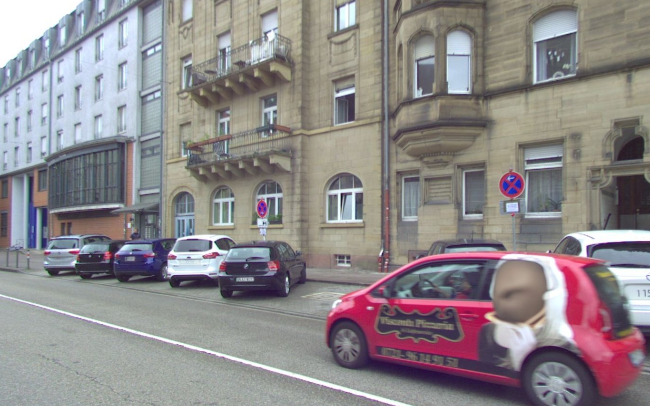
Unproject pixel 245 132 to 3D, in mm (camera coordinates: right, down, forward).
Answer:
(-3606, -3073, 21751)

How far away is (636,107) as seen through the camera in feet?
38.6

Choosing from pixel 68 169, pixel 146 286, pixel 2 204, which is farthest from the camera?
pixel 2 204

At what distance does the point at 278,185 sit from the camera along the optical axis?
20.1 metres

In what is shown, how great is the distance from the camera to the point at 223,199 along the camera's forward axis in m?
23.6

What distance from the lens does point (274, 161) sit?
19.0 metres

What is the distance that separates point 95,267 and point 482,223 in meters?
13.5

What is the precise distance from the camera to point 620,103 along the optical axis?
12.1 metres

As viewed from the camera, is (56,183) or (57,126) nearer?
(56,183)

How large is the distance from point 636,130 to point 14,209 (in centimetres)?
5174

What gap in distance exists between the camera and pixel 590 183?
489 inches

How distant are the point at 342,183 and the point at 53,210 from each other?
28.4m

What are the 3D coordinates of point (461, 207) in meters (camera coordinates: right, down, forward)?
(4.33, 0.13, 14.97)

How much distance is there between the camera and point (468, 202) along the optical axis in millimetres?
15378

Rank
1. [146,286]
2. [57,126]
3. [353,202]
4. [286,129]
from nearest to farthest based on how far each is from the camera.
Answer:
[146,286]
[353,202]
[286,129]
[57,126]

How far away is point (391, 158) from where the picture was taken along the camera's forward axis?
54.6 ft

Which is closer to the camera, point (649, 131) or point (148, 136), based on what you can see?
point (649, 131)

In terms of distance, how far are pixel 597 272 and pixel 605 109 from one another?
998cm

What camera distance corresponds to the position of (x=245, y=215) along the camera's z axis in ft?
70.2

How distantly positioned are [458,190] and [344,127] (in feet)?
17.4

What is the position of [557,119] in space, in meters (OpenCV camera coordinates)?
(6.40, -2.23, 13.06)

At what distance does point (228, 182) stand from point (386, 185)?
28.3 feet
